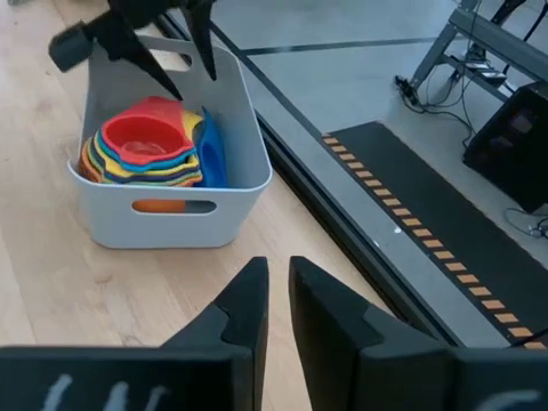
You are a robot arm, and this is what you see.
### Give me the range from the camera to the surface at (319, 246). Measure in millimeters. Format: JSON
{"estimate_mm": 346}

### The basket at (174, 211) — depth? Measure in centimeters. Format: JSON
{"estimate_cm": 26.9}

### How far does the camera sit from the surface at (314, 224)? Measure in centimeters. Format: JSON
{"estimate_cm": 36.2}

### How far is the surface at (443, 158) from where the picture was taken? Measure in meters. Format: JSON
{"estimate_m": 2.102}

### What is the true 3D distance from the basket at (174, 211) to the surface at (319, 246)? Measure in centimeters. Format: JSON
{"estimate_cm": 14.2}

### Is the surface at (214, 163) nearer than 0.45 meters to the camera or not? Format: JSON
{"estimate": true}

